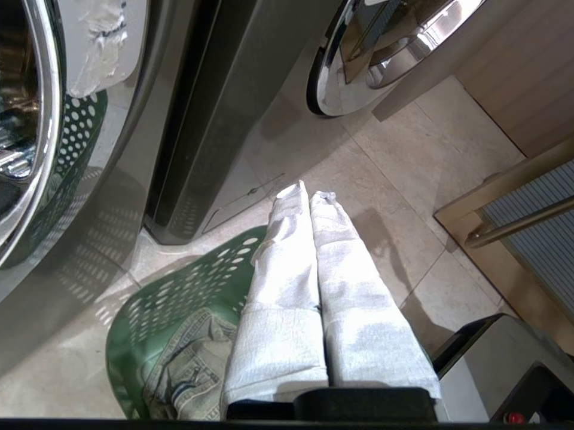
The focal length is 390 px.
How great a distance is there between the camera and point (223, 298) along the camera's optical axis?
0.663 meters

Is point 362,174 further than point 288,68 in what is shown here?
Yes

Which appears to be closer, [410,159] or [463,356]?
[463,356]

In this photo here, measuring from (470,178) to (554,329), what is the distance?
1.503 ft

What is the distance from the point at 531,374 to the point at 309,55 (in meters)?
0.590

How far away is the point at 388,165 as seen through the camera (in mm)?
1054

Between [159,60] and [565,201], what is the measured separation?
78.9cm

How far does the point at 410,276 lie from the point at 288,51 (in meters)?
0.710

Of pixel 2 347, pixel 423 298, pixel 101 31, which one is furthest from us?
pixel 423 298

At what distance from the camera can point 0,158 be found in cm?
21.7

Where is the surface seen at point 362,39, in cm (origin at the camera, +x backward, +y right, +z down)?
(-38.6, 7.3, -17.2)

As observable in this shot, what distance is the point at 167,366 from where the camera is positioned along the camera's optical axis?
1.987 feet

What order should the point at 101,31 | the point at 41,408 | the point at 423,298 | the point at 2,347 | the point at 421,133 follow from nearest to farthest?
the point at 101,31 < the point at 2,347 < the point at 41,408 < the point at 423,298 < the point at 421,133

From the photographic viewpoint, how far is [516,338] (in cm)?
62.7

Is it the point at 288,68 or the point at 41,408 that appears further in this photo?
the point at 41,408

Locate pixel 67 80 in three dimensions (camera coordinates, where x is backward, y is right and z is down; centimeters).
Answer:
(-17.5, -10.1, -6.2)

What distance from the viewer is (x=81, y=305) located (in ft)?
1.875

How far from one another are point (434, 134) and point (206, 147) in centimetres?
93.5

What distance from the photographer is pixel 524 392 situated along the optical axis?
0.592 metres

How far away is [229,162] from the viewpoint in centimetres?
49.6

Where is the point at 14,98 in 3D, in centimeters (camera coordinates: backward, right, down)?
(-19.9, -14.3, -6.2)

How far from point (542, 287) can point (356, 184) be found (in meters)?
0.508

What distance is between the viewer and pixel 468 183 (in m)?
1.167
